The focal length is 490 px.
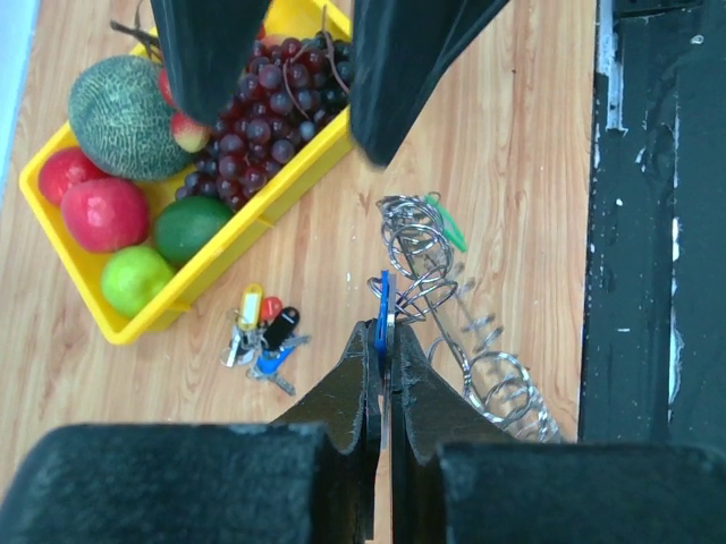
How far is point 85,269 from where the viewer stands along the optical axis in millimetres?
511

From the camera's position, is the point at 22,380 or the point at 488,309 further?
the point at 22,380

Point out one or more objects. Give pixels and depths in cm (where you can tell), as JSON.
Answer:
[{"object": "tray", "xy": [252, 227], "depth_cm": 48.0}, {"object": "keys", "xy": [277, 333], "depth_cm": 47.9}, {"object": "blue-headed key", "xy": [382, 304]}]

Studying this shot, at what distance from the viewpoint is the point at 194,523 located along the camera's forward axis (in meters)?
0.031

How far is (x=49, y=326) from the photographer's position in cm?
59.3

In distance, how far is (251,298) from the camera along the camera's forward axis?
19.55 inches

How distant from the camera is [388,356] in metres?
0.116

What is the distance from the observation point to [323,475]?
39 millimetres

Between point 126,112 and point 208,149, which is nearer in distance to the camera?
point 126,112

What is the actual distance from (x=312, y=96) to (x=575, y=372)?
0.329 meters

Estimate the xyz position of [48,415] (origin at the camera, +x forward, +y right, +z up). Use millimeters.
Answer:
(573, -358, -164)

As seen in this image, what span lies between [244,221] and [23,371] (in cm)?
37.0

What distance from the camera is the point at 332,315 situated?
47.1cm

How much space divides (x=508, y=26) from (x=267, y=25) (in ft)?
0.857

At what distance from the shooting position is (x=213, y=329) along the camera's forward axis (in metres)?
0.514

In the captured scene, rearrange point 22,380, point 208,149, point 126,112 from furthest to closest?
point 22,380
point 208,149
point 126,112

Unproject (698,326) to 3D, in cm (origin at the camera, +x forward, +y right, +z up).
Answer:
(36.0, 25.8, -4.2)

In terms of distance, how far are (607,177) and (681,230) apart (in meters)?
0.072
